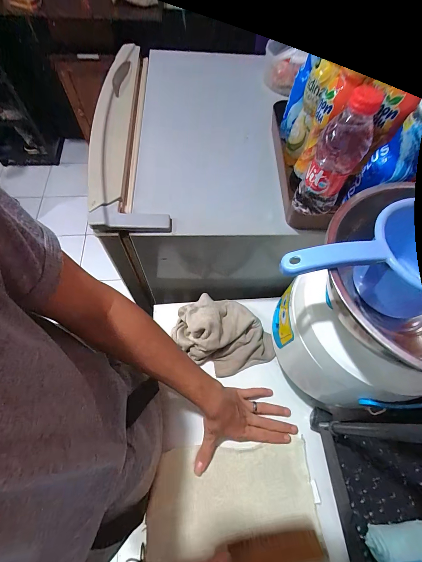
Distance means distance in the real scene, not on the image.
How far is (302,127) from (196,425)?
511 mm

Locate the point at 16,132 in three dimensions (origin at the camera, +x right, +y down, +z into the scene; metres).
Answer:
(-1.273, -0.974, 1.824)

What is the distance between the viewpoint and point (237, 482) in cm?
41.6

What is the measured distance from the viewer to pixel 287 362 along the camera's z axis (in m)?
0.467

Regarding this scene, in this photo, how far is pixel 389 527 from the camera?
35.3 cm

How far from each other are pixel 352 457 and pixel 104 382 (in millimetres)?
395

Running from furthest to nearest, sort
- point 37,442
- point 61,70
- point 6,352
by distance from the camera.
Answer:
1. point 61,70
2. point 37,442
3. point 6,352

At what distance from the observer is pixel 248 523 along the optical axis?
0.390 meters

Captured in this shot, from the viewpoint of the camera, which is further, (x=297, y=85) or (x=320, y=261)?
(x=297, y=85)

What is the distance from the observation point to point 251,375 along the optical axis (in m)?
0.500

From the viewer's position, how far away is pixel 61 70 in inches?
58.23

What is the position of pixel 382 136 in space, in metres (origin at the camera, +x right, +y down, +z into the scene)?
(0.230, -0.193, 0.363)

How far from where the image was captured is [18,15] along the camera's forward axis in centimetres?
123.2

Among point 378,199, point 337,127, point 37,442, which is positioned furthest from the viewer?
point 378,199

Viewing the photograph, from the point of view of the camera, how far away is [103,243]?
16.88 inches

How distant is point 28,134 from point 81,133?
36.1cm

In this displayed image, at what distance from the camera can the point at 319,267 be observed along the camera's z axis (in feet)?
0.840

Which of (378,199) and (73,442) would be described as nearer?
(73,442)

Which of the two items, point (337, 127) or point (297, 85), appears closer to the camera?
point (337, 127)

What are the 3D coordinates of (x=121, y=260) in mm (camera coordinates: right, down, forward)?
(-157, -36, 474)

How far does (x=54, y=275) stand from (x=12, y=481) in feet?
0.491

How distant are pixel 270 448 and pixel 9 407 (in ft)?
1.325

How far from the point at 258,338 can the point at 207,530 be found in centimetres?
30.3
